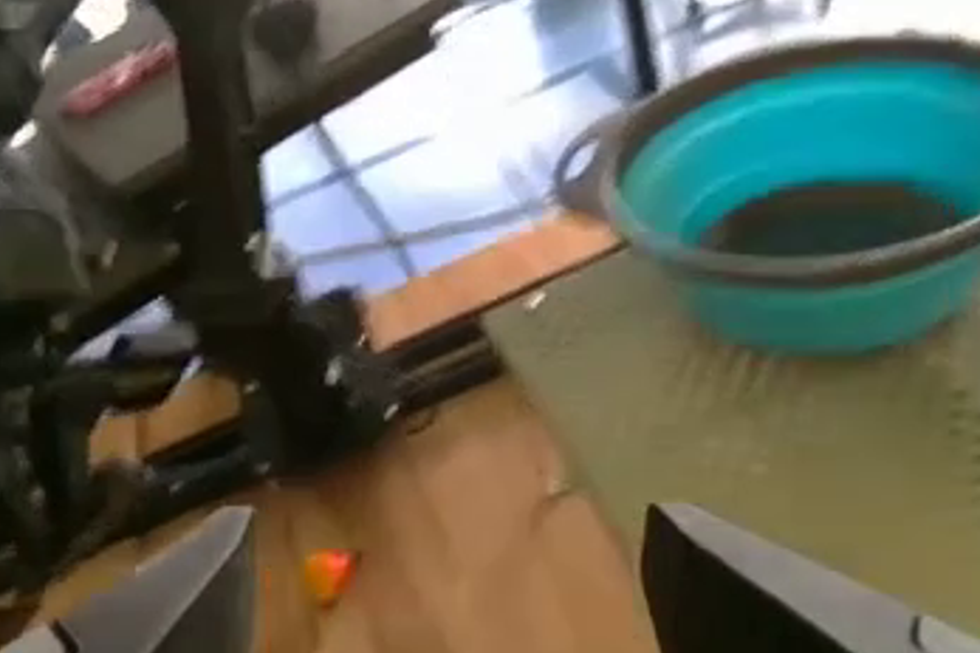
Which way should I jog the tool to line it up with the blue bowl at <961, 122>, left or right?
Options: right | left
right

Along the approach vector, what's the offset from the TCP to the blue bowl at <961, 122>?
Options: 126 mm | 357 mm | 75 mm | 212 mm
357 mm

